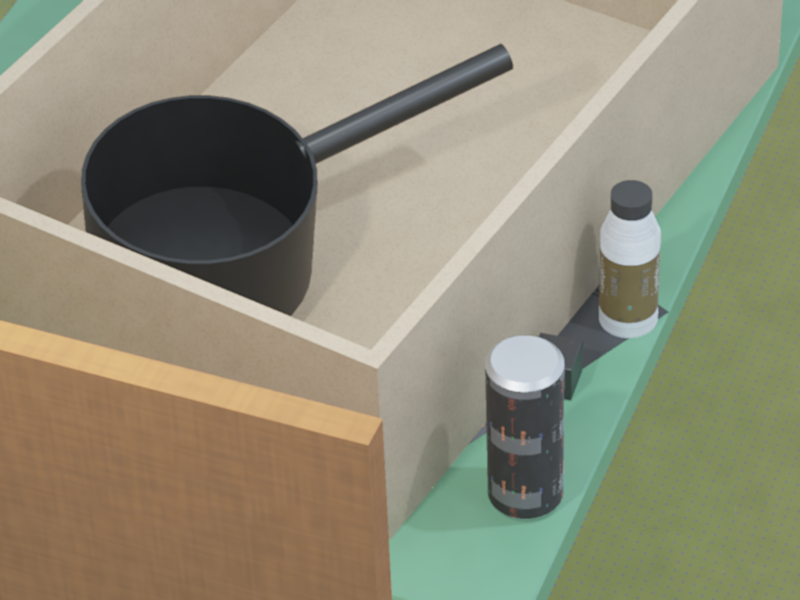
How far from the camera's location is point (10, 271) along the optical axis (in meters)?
2.10

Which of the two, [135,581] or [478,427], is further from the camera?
[478,427]

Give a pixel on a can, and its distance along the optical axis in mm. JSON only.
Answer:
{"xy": [525, 427], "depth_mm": 1996}

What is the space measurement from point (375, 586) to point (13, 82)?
2.285 ft

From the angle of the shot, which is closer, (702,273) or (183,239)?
(183,239)

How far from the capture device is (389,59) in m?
2.44

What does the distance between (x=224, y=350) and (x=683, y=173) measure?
468 mm

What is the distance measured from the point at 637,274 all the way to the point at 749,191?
1315 mm

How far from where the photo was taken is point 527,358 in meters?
1.99

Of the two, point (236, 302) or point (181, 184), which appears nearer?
point (236, 302)

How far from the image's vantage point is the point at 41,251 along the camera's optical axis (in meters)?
2.06

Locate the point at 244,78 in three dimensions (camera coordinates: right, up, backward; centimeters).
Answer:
(-12.7, 18.0, -242.3)

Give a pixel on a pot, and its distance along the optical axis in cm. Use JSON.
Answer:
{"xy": [237, 181], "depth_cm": 224.8}

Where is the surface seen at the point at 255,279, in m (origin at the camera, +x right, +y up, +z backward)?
(-0.102, 0.015, -2.110)

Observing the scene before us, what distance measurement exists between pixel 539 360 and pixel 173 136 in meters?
0.38

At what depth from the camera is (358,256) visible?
2263 millimetres

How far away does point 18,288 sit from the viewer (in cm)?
210.6

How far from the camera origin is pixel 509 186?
2.31m

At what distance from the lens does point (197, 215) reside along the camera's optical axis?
223.7 centimetres
